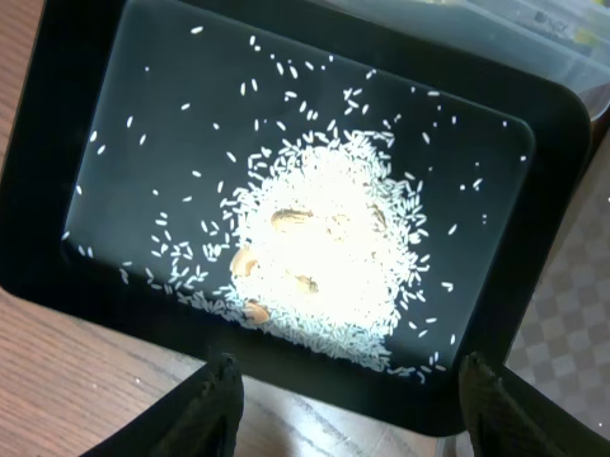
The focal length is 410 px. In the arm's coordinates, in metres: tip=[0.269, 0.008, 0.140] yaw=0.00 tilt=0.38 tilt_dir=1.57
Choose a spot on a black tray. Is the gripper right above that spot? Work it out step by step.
Black tray: pixel (37, 267)
Going straight down, the gripper lands at: (345, 269)
Offset right in the image ≈ -0.174 m
Offset up in the image ≈ 0.000 m
Image right, in the arm's axes = (cos(yaw), sin(yaw)) = (cos(0.00), sin(0.00)) = (1.000, 0.000)
Image up, in the arm's axes = (-sin(yaw), cos(yaw)) = (0.000, 1.000)
Move = offset right × image right + offset up × image up = -0.174 × (1.000, 0.000) + 0.000 × (0.000, 1.000) = (-0.174, 0.000) m
Goal = tip + move = (0.269, 0.008) + (-0.174, 0.000) = (0.095, 0.008) m
Distance to move = √((-0.174)² + 0.000²) = 0.174 m
Lined up (within 0.02 m)? 0.174 ≥ 0.02, so no
